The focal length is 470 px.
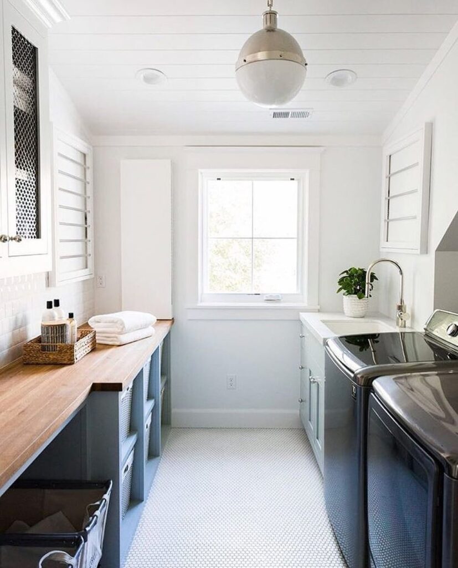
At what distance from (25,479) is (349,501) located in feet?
4.15

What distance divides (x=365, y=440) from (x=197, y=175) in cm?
217

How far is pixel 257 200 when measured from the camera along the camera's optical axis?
343 centimetres

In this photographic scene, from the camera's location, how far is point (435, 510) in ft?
3.78

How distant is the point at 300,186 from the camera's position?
3.43 metres

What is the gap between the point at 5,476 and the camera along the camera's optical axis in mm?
1138

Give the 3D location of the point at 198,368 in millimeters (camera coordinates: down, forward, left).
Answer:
(605, 3414, 220)

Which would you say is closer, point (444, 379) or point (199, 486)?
point (444, 379)

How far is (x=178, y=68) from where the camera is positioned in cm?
252

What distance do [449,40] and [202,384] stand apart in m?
2.54

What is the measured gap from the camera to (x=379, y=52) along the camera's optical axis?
7.77 ft

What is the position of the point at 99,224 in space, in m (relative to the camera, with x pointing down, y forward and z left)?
(-0.41, 3.30, 0.90)

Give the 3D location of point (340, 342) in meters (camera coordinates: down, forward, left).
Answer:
(0.27, 2.20, -0.52)

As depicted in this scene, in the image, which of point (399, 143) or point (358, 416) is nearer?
point (358, 416)

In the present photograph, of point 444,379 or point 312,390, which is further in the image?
point 312,390

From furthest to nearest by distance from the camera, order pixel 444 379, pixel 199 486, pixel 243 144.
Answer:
pixel 243 144
pixel 199 486
pixel 444 379

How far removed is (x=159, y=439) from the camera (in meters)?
2.90

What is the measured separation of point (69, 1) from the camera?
6.64 ft

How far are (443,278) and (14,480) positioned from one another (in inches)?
84.0

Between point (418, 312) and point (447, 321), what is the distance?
494mm

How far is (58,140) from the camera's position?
8.59 ft

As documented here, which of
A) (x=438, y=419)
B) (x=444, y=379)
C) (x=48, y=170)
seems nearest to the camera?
(x=438, y=419)

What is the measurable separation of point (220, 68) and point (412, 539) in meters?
2.27
